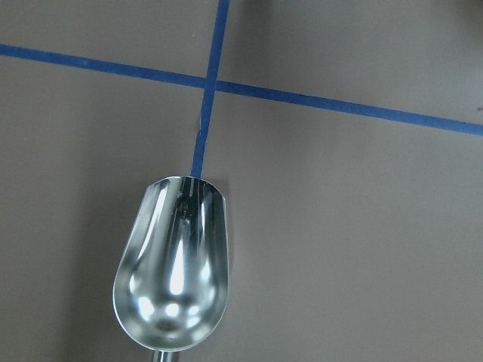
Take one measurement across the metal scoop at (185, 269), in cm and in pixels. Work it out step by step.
True size ~ 9.6 cm
Endpoints: (118, 269), (228, 269)
Size in the image = 228 - 118 = 110 px
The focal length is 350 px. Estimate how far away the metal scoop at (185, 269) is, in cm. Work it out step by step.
Distance = focal length * true size / size in the image = 350 * 9.6 / 110 = 30.5 cm
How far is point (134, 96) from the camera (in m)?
0.33
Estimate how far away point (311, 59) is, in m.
0.33
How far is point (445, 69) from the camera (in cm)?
33.4
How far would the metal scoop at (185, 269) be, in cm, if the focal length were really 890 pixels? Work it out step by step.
Distance = focal length * true size / size in the image = 890 * 9.6 / 110 = 77.7 cm
